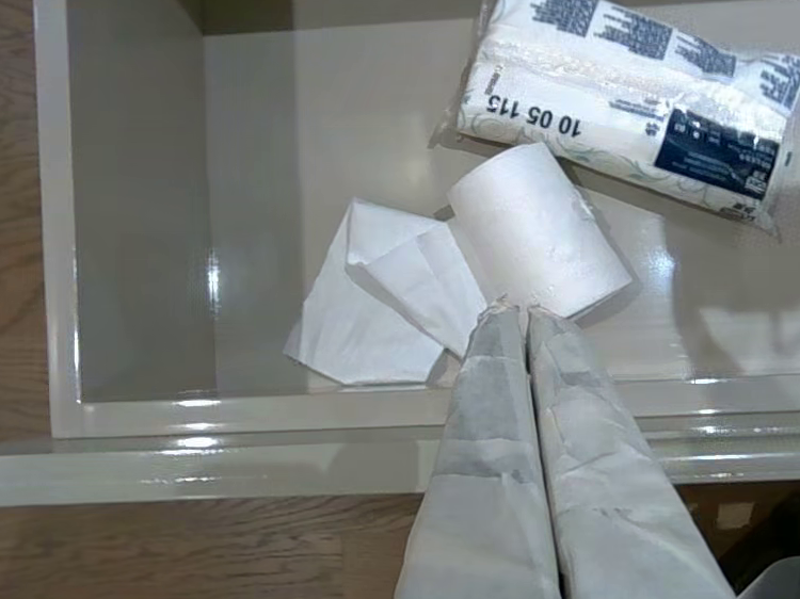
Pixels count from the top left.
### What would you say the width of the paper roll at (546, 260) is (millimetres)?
77

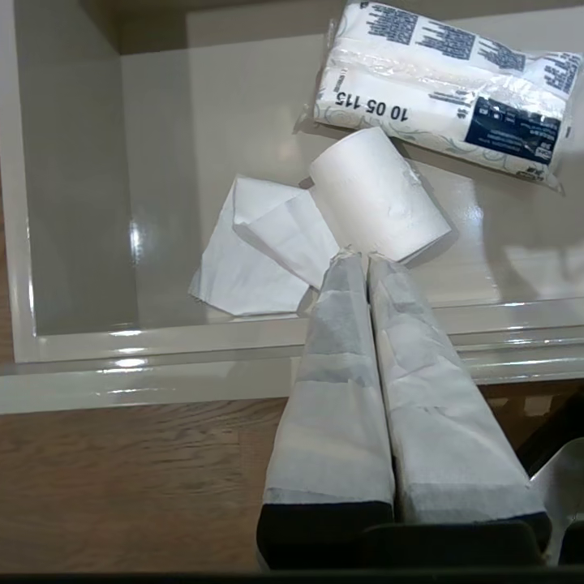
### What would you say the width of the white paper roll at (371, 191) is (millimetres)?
70

